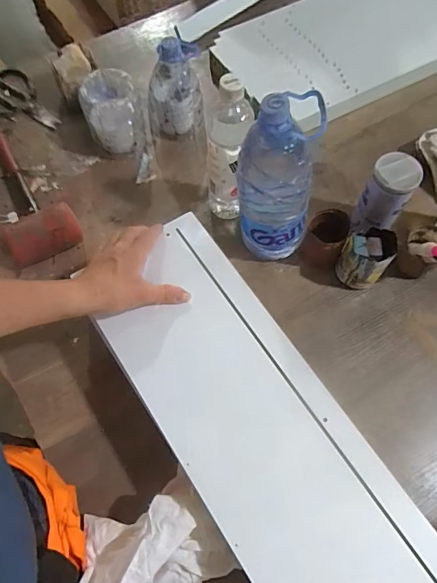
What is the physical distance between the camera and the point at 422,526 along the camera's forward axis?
0.407 metres

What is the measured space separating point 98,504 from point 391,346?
472 millimetres

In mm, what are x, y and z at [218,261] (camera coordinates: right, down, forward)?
(0, -36, 555)

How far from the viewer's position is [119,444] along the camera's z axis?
22.56 inches

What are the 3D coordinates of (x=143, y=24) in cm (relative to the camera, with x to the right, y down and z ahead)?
(-15.3, -53.0, 89.3)

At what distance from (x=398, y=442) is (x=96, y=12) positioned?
2.120 meters

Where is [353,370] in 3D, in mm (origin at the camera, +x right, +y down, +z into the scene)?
(198, 120, 583)

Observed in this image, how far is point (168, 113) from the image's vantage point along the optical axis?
72.8 cm

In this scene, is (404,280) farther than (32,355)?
Yes

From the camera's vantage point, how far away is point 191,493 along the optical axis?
46.4cm

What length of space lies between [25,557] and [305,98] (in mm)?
564

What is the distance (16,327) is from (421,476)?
0.533m

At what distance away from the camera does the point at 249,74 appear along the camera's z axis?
0.844 m

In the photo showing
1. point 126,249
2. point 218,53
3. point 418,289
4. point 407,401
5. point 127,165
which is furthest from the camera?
point 218,53

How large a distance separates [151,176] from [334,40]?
47.7 cm

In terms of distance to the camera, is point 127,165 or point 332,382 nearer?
point 332,382

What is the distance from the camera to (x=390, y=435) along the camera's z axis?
538mm

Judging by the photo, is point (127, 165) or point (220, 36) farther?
point (220, 36)

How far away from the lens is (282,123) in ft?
1.579

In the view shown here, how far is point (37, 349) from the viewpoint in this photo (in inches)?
23.41

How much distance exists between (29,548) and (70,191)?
0.554m

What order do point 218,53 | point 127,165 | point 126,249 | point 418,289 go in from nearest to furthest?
point 126,249
point 418,289
point 127,165
point 218,53

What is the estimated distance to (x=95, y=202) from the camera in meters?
0.714
